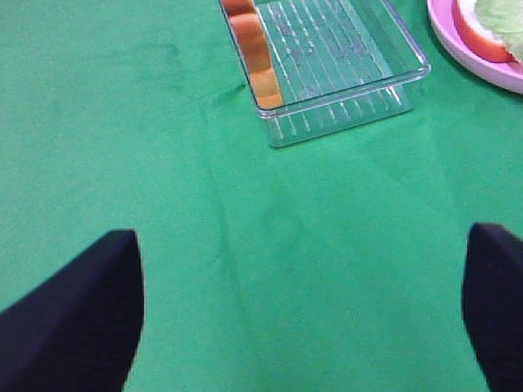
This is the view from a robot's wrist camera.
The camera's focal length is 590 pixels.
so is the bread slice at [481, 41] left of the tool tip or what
No
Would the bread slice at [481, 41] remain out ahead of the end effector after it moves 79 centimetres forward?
No
